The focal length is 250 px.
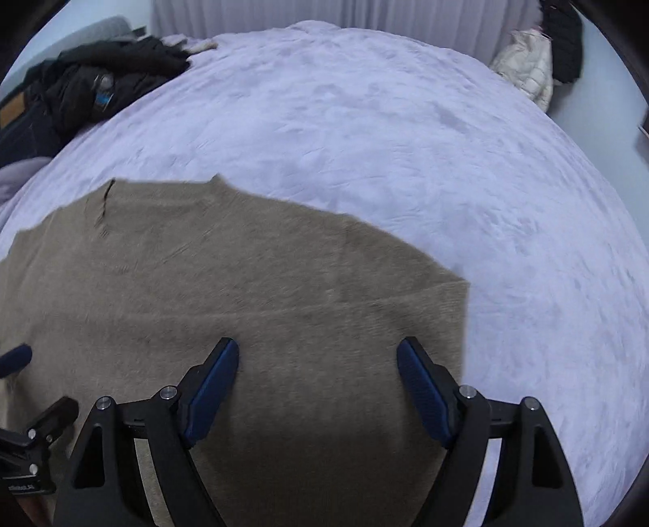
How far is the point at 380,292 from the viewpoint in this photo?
0.124 m

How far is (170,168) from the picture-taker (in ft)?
0.625

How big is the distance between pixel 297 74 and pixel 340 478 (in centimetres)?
46.6

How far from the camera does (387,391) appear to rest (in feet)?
0.334

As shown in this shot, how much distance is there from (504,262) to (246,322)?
0.168m

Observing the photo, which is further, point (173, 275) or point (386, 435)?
point (173, 275)

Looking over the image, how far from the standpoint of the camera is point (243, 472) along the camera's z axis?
0.085 meters

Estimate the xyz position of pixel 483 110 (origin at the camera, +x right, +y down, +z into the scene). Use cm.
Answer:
(24.8, -24.9, 24.9)

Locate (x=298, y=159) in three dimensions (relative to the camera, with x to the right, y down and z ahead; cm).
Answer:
(-1.6, -9.6, 18.8)

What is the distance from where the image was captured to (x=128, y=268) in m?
0.138

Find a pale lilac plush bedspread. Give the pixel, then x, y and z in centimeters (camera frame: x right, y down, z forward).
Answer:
[406,142], at (8.1, -12.2, 19.5)

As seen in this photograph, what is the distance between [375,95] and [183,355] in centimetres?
33.2

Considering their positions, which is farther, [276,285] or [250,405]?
[276,285]

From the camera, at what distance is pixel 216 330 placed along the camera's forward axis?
0.118m

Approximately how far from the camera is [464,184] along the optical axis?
0.170 m

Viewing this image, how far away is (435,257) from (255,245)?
109 millimetres

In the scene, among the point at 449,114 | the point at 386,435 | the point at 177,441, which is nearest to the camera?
the point at 177,441

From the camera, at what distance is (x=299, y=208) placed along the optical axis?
0.503 feet
